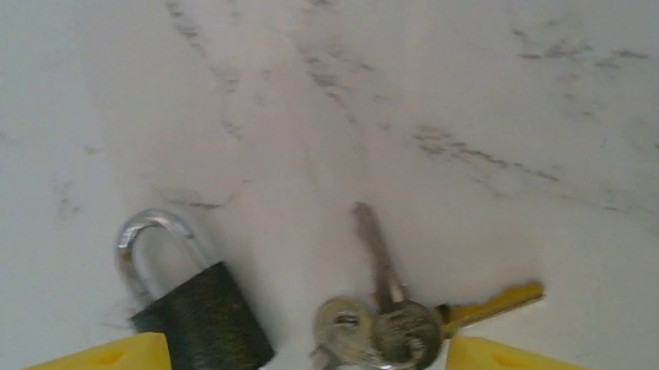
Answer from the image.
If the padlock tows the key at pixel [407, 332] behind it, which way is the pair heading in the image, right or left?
left

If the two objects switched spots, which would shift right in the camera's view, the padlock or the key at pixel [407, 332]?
the padlock

